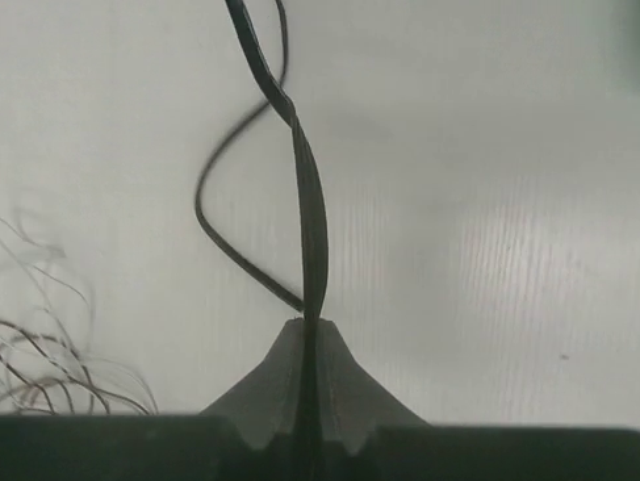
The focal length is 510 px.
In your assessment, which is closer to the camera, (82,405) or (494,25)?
(494,25)

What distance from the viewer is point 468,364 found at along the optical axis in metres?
0.294

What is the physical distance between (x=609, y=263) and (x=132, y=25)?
12.48 inches

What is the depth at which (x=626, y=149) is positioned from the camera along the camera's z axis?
0.273m

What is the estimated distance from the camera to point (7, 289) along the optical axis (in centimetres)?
36.1

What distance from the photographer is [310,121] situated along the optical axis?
308 millimetres

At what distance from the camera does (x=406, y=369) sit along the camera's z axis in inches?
11.88

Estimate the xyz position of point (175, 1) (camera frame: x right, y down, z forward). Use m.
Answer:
(-0.089, -0.147, 0.324)

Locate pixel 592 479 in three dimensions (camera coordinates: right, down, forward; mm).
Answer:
(17, 15, 30)

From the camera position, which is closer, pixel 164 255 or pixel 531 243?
pixel 531 243

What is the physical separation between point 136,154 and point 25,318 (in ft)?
0.481

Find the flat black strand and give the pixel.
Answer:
[312, 203]

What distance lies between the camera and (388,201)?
0.300m

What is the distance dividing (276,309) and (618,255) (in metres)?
0.195

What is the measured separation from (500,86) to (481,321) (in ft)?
0.427

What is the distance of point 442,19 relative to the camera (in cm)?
29.0

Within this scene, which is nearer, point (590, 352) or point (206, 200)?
point (590, 352)

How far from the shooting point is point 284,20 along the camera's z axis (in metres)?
0.308
